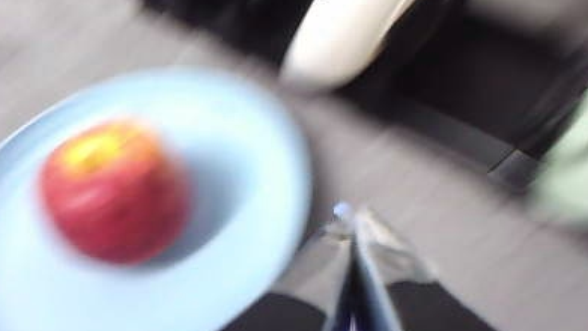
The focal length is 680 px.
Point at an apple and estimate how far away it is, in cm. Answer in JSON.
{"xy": [113, 188], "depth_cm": 32.3}
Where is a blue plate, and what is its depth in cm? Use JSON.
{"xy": [230, 193], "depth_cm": 39.4}
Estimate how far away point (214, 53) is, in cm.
47.6
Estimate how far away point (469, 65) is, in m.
0.438
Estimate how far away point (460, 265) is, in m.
0.355
